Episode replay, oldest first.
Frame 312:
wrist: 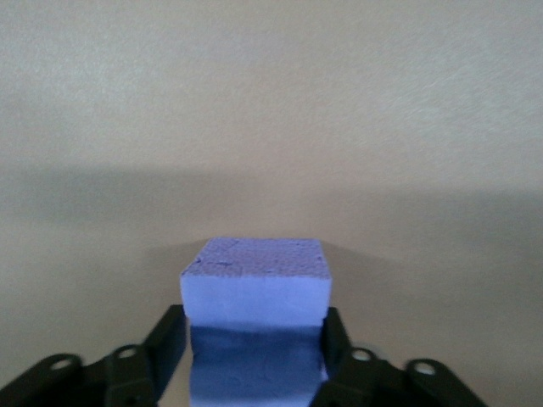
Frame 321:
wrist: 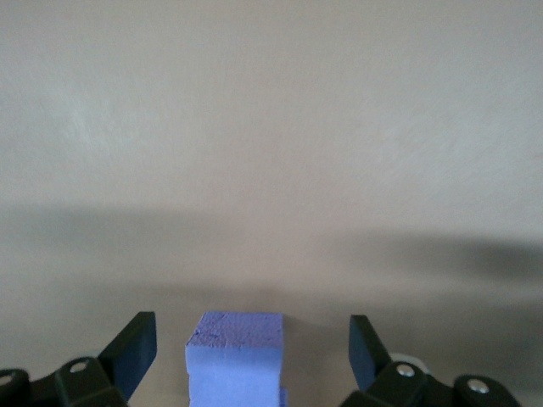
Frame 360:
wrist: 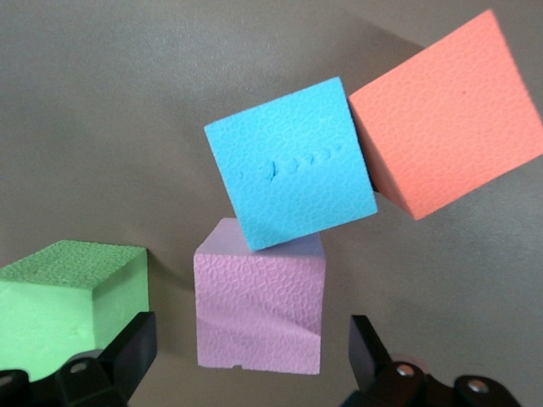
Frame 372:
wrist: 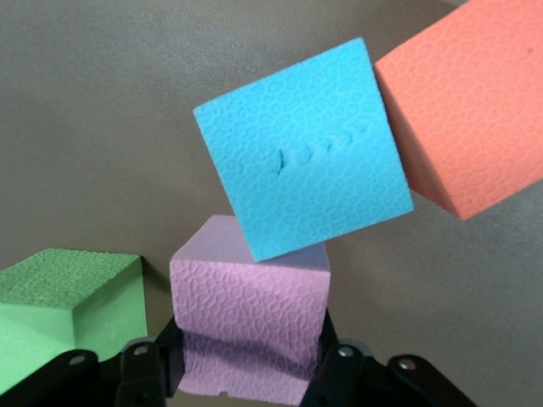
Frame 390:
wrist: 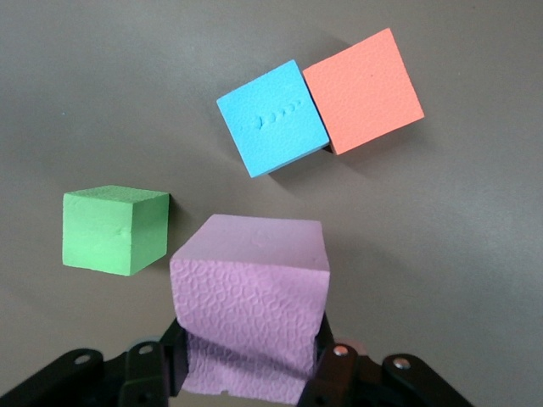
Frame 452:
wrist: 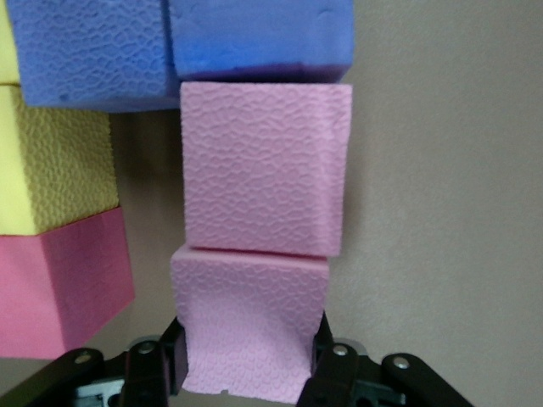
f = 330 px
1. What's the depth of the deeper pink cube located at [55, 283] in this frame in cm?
14.3 cm
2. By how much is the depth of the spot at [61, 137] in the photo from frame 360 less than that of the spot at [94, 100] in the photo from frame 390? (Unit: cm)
9.4 cm
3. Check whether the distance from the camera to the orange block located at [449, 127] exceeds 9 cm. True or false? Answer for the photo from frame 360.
true
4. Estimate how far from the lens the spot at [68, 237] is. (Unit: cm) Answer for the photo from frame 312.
19.1 cm
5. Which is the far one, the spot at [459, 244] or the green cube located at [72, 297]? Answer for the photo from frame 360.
the spot at [459, 244]
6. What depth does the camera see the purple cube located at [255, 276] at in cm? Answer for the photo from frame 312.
13.2 cm
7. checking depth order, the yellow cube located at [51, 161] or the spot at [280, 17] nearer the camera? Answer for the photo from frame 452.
the spot at [280, 17]
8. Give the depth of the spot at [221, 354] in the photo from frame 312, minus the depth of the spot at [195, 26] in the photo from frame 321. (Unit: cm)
-9.6 cm
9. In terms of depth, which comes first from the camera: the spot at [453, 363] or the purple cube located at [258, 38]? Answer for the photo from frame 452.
the purple cube located at [258, 38]
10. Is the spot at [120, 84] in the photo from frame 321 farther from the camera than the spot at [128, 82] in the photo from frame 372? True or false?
true
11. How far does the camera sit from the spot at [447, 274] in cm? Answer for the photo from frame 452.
17.8 cm
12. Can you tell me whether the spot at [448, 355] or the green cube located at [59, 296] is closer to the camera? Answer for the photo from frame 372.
the green cube located at [59, 296]
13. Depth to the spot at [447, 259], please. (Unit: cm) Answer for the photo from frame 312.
18.2 cm
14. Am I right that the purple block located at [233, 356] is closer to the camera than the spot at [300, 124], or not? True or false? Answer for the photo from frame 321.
true
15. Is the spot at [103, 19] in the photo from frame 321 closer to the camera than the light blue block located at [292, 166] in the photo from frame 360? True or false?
false
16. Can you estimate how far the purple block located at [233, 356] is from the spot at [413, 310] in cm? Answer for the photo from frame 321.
14.3 cm
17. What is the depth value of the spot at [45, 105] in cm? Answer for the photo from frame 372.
18.0 cm
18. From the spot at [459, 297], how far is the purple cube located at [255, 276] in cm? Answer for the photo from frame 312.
12.8 cm
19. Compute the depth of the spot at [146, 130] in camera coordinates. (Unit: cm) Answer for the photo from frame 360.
20.3 cm
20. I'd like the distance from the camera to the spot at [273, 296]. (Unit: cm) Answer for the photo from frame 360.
15.0 cm
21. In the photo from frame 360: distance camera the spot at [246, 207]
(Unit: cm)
14.4 cm
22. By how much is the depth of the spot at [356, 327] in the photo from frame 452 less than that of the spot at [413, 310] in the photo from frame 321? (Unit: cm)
6.2 cm
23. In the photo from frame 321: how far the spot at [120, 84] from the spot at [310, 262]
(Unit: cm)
19.6 cm
